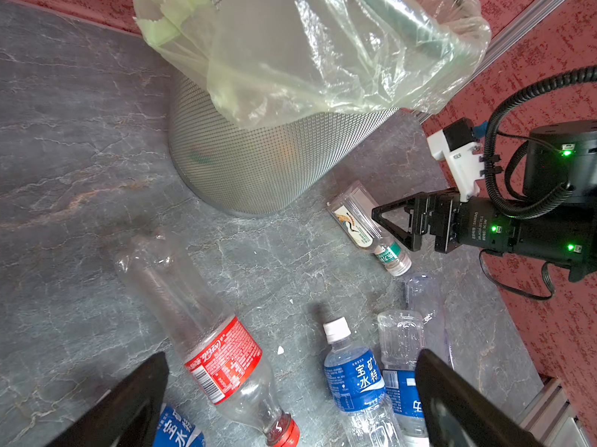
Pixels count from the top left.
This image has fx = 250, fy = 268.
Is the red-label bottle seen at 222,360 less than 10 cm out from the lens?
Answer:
no
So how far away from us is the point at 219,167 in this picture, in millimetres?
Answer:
276 mm
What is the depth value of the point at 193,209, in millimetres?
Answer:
329 mm
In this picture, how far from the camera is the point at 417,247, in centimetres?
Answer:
31.7 cm
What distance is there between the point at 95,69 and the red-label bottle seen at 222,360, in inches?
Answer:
15.4 in
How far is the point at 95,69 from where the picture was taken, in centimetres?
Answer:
33.4 cm
